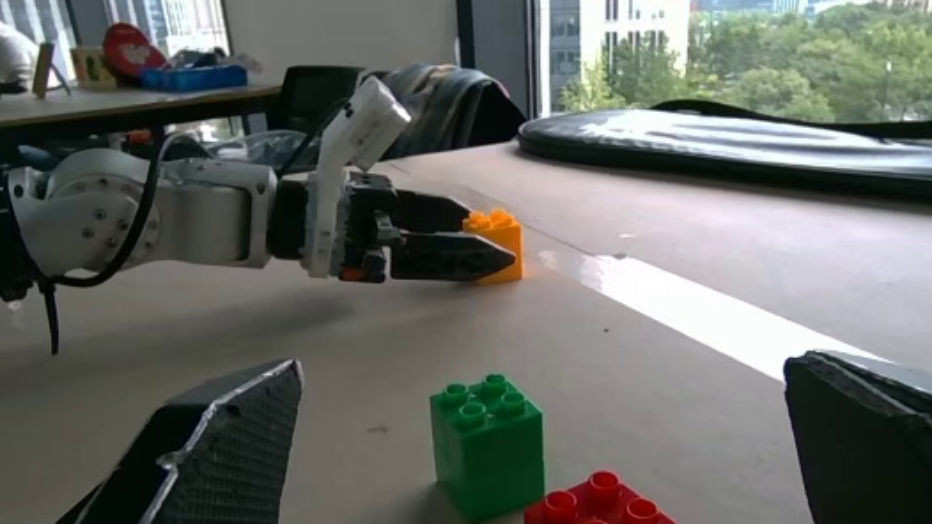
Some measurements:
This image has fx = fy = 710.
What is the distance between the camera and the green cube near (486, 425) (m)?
It's about 0.237 m away.
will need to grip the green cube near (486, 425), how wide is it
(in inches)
Just about 1.5 in.
